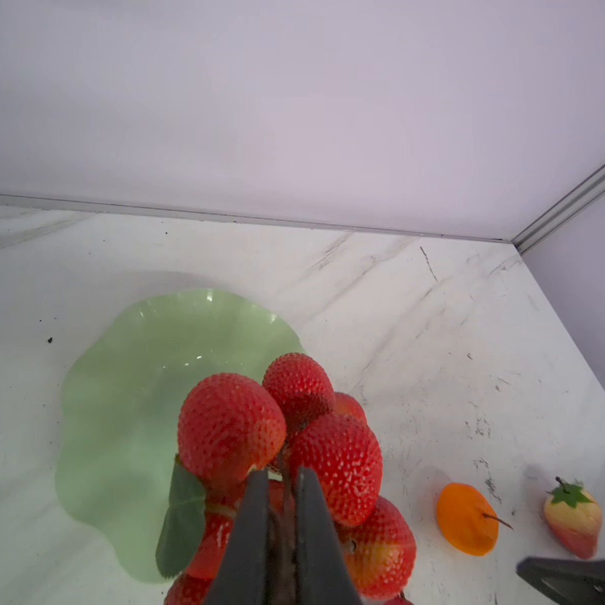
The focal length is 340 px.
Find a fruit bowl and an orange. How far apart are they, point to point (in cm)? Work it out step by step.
Fruit bowl: at (183, 337), depth ~ 34.9 cm
Orange: at (469, 522), depth ~ 34.8 cm
Gap across the image ~ 34.1 cm
Depth gap = 34.9 - 34.8 = 0.1 cm
Straight-line distance = sqrt(gap across the image**2 + depth gap**2) = sqrt(34.1**2 + 0.1**2) = 34.1 cm
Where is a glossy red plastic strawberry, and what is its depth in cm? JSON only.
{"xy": [335, 446], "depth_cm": 13.2}
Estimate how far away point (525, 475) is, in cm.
44.8
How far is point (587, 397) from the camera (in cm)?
57.0
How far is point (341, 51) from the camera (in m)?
0.37
